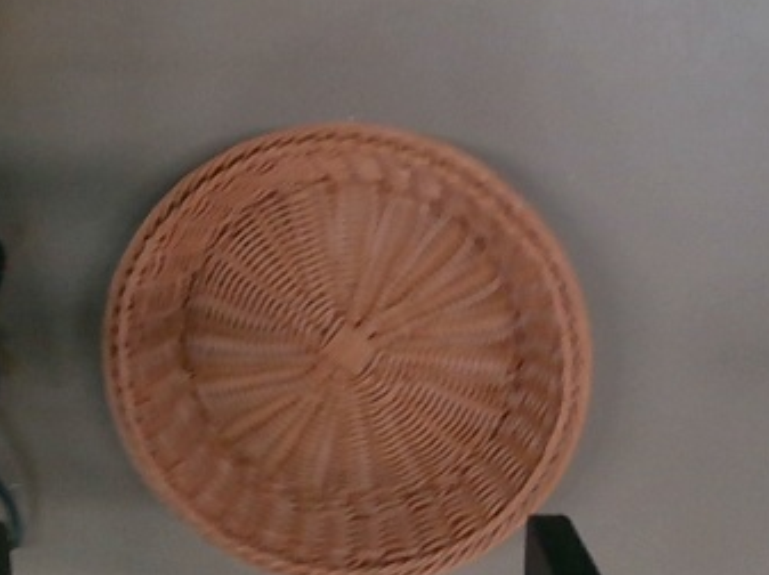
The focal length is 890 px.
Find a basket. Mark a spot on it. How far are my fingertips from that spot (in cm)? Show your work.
Where the fingertips would meet: at (319, 514), depth ≈ 16.3 cm
Basket: at (350, 343), depth ≈ 57.3 cm
Ahead = object depth − fingertip depth = 57.3 − 16.3 = 41.0 cm
Right of the fingertips ≈ -1.0 cm
Down from the fingertips ≈ 2.0 cm
Distance = √(ahead² + right² + down²) = √(41.0² + (-1.0)² + 2.0²) = 41.1 cm
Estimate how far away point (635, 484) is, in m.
0.594
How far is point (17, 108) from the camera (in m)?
0.569
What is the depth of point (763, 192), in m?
0.548
